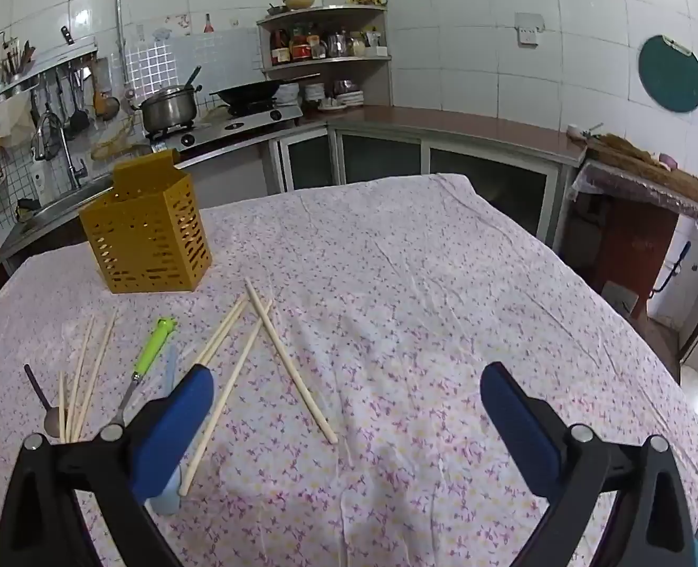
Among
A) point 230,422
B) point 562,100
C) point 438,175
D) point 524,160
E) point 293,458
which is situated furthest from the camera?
point 562,100

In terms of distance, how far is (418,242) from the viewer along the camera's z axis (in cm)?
42.6

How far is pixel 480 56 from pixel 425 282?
4.999ft

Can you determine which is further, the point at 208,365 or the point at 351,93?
the point at 351,93

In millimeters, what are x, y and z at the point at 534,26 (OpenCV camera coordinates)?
(852, -1147, 938)

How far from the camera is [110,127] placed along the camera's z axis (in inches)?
43.70

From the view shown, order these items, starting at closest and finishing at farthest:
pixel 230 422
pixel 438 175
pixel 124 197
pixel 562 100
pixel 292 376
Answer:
pixel 230 422, pixel 292 376, pixel 124 197, pixel 438 175, pixel 562 100

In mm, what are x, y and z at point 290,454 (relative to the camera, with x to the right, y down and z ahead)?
(-42, 123, 208)

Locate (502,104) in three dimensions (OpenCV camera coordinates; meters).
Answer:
(0.763, -0.874, 1.298)

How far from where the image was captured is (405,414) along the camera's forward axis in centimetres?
22.8

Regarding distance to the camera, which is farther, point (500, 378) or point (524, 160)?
point (524, 160)

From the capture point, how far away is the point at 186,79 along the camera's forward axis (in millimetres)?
1301

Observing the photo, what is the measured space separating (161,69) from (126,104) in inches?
10.07

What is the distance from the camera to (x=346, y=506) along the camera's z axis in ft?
0.57

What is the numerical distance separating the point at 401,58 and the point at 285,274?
1.74m

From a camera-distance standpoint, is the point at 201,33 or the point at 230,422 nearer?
the point at 230,422

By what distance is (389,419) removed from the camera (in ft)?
0.74

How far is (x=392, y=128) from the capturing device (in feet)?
3.89

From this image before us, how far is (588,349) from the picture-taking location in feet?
0.80

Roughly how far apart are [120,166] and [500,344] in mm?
515

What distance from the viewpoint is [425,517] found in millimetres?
162

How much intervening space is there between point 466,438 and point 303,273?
0.26 metres

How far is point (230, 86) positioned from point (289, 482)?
1.92m
